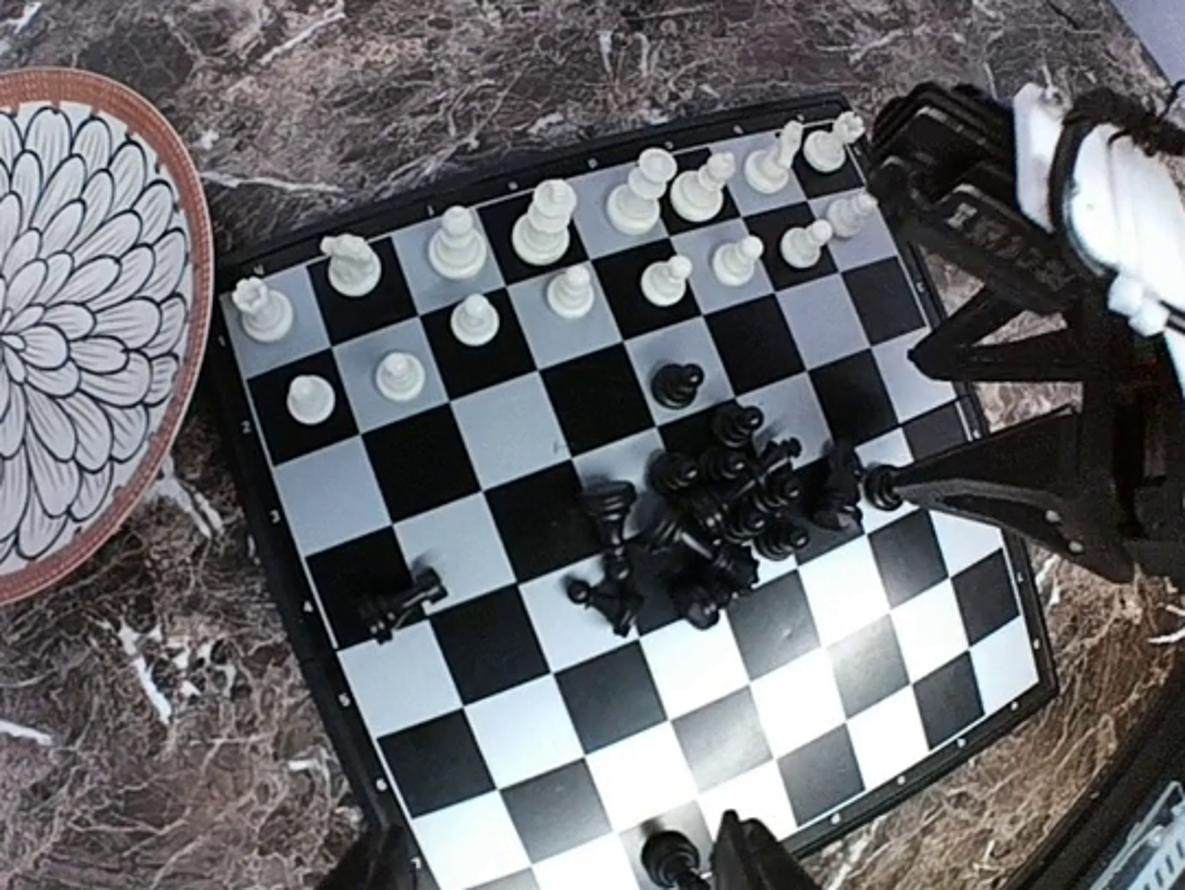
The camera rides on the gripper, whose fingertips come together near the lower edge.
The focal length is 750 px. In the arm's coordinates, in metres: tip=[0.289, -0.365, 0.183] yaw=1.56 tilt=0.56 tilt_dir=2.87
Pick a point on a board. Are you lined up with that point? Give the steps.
Board: at (533, 742)
Going straight down, the gripper lands at: (489, 683)
Offset right in the image: about 0.014 m
Offset up in the image: about -0.021 m
Image right, in the arm's axes = (cos(yaw), sin(yaw)) = (cos(1.56), sin(1.56)) = (0.011, 1.000)
Image up, in the arm's axes = (-sin(yaw), cos(yaw)) = (-1.000, 0.011)
Move = offset right * image right + offset up * image up = 0.014 * (0.011, 1.000) + (-0.021) * (-1.000, 0.011) = (0.021, 0.014) m
New position = tip + move = (0.289, -0.365) + (0.021, 0.014) = (0.310, -0.351) m
Length of the move = sqrt(0.021^2 + 0.014^2) = 0.025 m
Lined up (within 0.02 m)? 0.025 >= 0.02, so no
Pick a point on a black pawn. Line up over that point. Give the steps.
Black pawn: at (675, 386)
Going straight down, the gripper lands at: (489, 683)
Offset right in the image: about 0.064 m
Offset up in the image: about 0.097 m
Image right, in the arm's axes = (cos(yaw), sin(yaw)) = (cos(1.56), sin(1.56)) = (0.011, 1.000)
Image up, in the arm's axes = (-sin(yaw), cos(yaw)) = (-1.000, 0.011)
Move = offset right * image right + offset up * image up = 0.064 * (0.011, 1.000) + 0.097 * (-1.000, 0.011) = (-0.096, 0.065) m
New position = tip + move = (0.289, -0.365) + (-0.096, 0.065) = (0.193, -0.300) m
Length of the move = sqrt((-0.096)^2 + 0.065^2) = 0.116 m
Lined up before the move (within 0.02 m)? 0.116 >= 0.02, so no
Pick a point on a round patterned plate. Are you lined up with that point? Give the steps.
Round patterned plate: at (36, 222)
Going straight down, the gripper lands at: (489, 683)
Offset right in the image: about -0.182 m
Offset up in the image: about 0.171 m
Image right, in the arm's axes = (cos(yaw), sin(yaw)) = (cos(1.56), sin(1.56)) = (0.011, 1.000)
Image up, in the arm's axes = (-sin(yaw), cos(yaw)) = (-1.000, 0.011)
Move = offset right * image right + offset up * image up = -0.182 * (0.011, 1.000) + 0.171 * (-1.000, 0.011) = (-0.173, -0.180) m
New position = tip + move = (0.289, -0.365) + (-0.173, -0.180) = (0.116, -0.545) m
Length of the move = sqrt((-0.173)^2 + (-0.180)^2) = 0.250 m
Lined up (within 0.02 m)? 0.250 >= 0.02, so no
